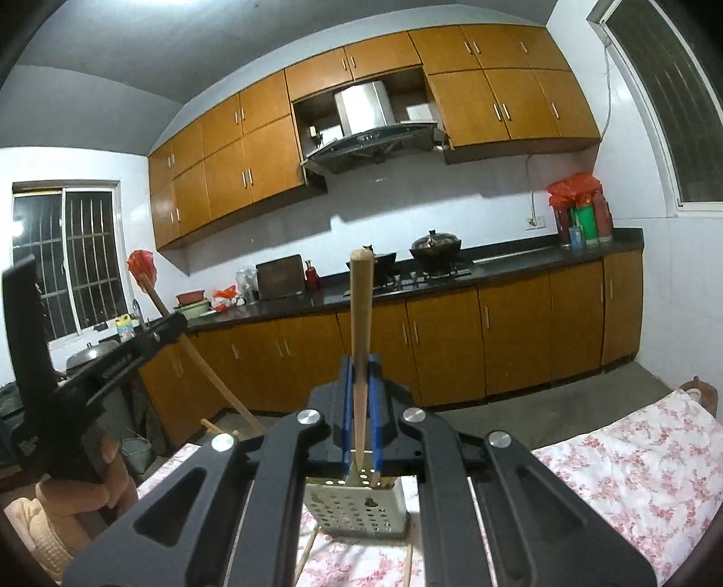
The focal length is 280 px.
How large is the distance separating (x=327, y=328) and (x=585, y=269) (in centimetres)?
148.5

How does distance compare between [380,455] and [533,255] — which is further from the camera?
[533,255]

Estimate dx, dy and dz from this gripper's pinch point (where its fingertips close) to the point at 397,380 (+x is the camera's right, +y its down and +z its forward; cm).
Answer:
(21.3, 44.8, 137.7)

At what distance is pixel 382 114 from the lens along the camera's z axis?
1469 mm

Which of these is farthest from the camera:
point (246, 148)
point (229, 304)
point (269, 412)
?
point (229, 304)

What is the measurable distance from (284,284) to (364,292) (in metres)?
2.10

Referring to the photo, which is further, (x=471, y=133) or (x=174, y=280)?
(x=174, y=280)

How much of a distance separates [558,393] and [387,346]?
107.9 cm

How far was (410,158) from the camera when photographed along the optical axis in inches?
70.04

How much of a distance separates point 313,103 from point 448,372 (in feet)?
6.34

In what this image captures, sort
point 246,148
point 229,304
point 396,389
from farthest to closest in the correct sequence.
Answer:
point 229,304, point 246,148, point 396,389

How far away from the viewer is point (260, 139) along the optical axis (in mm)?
1604

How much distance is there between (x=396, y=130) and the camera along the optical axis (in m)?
1.35

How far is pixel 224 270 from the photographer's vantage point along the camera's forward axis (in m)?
2.30

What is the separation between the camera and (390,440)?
0.07 m

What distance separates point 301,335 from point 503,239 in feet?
4.87

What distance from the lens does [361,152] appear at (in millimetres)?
1552

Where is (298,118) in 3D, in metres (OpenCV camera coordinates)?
(-0.420, -1.205, 1.594)

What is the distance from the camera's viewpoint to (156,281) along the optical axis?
79.75 inches

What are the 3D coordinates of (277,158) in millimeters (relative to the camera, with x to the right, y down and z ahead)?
(-537, -888, 1607)

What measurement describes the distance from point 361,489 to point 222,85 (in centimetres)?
265.4

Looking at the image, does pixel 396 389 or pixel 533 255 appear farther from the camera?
pixel 533 255

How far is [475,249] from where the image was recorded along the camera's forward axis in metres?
1.78

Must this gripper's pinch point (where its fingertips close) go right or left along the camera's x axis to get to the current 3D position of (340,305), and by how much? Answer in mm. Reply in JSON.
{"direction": "left", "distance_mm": 107}

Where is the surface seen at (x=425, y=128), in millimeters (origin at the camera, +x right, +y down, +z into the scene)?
(367, -931, 1322)

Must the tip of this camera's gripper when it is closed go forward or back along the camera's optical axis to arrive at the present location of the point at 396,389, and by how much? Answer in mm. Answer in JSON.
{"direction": "back", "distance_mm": 33}

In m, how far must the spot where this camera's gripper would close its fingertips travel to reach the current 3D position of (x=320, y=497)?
0.26
